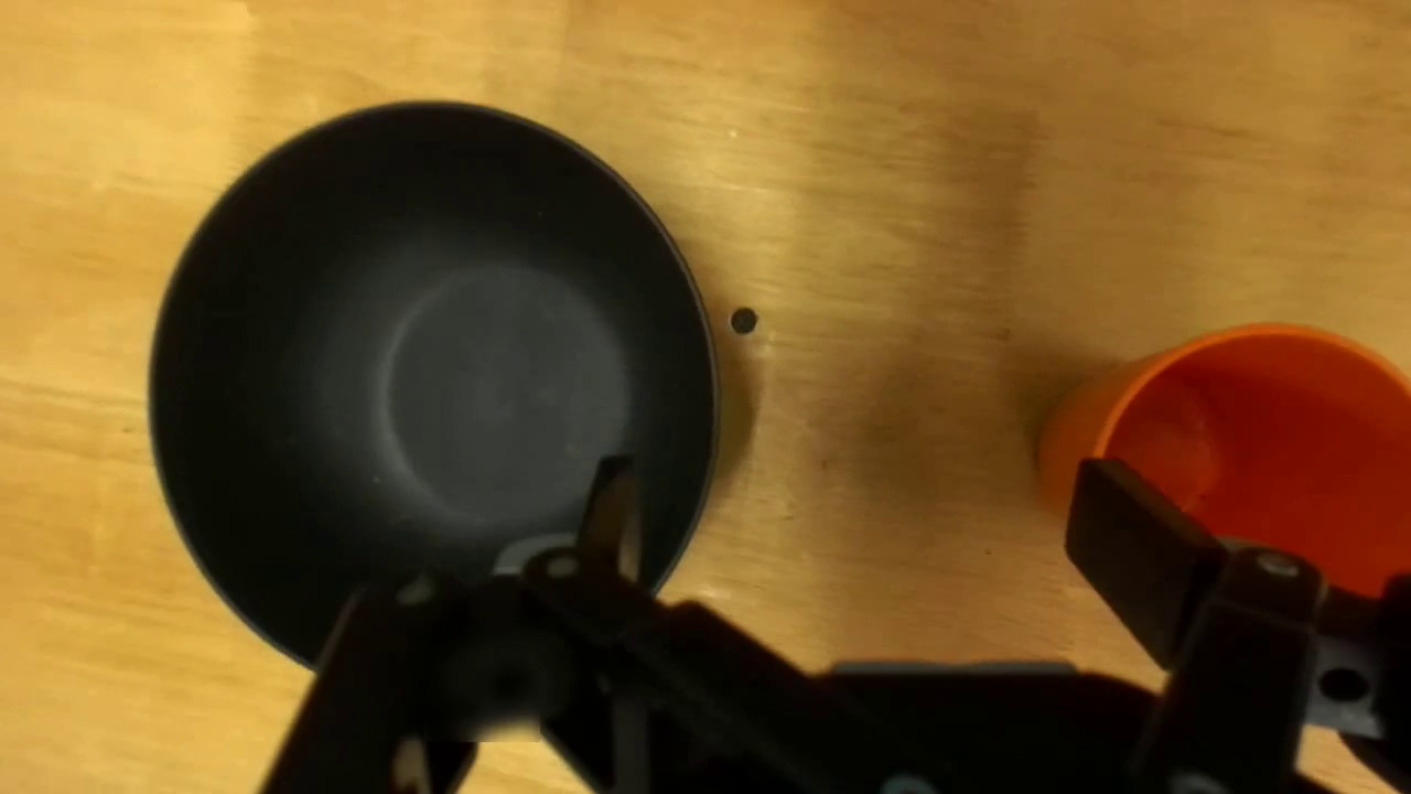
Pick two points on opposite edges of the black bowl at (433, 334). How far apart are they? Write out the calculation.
True span: about 16.9 cm
Edges: (151, 427), (701, 306)
Span in the image = sqrt((701 - 151)^2 + (427 - 306)^2) = 563 px
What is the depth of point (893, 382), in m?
0.281
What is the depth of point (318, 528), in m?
0.277
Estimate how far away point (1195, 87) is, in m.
0.263
